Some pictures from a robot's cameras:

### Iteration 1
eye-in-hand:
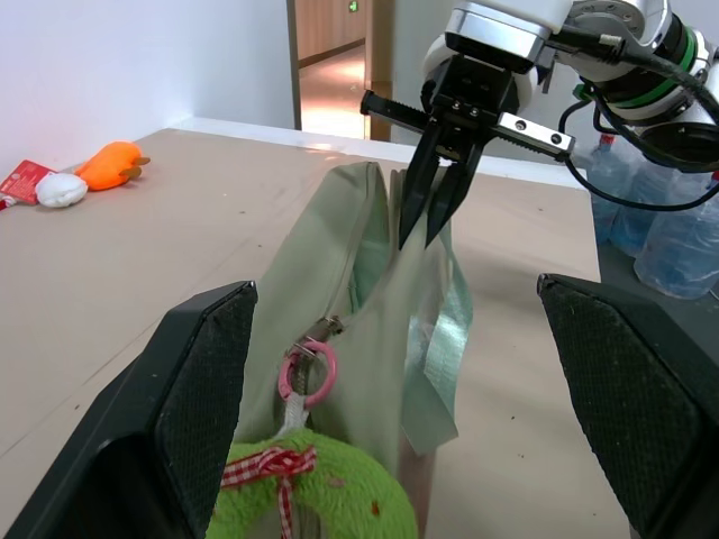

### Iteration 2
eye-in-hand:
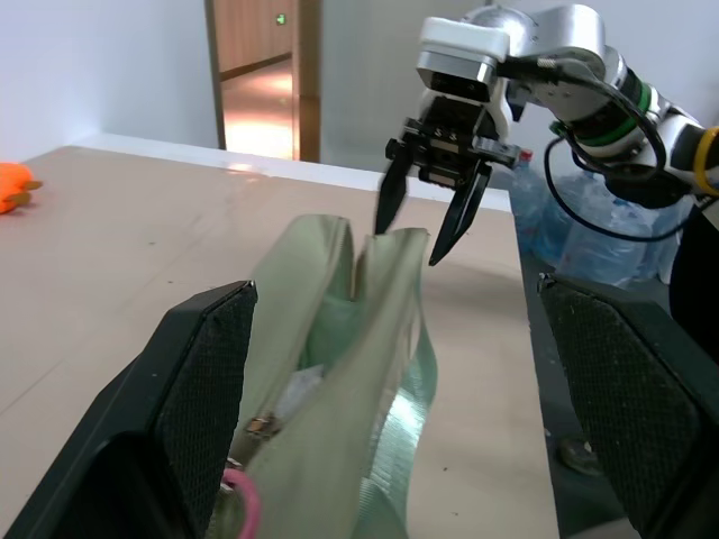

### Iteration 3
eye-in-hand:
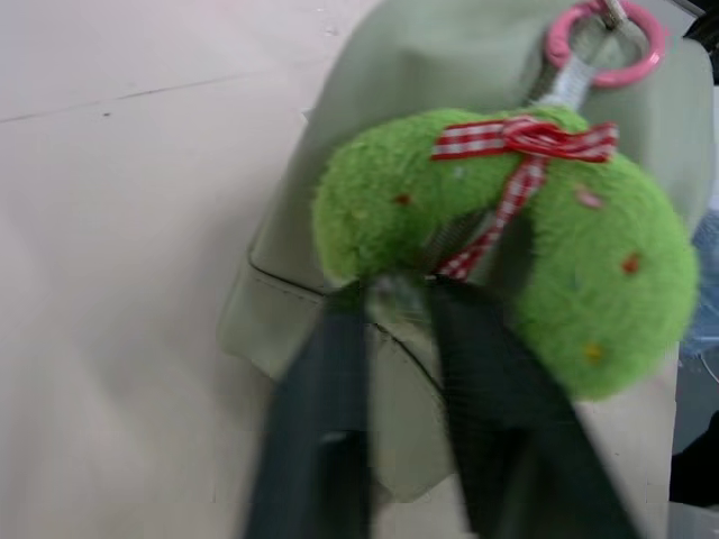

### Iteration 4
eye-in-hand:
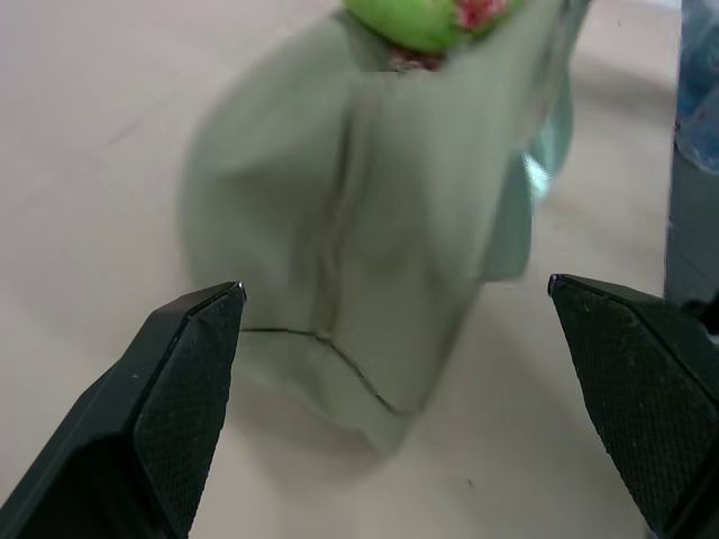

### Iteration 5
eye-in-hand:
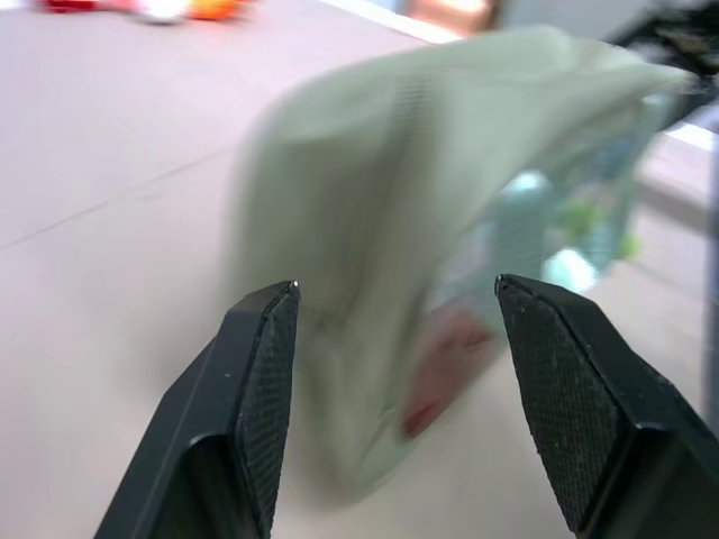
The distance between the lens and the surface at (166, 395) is 6 centimetres.
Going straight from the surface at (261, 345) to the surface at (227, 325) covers 1 centimetre.
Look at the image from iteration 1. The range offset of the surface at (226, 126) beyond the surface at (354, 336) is 67 centimetres.
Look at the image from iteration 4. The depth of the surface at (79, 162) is 30 centimetres.
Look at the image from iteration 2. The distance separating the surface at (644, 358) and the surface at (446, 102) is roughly 25 centimetres.
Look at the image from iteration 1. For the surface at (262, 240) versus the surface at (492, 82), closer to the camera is the surface at (492, 82).
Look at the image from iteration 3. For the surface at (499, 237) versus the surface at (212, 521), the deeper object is the surface at (212, 521).
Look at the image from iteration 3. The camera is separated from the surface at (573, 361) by 8 centimetres.
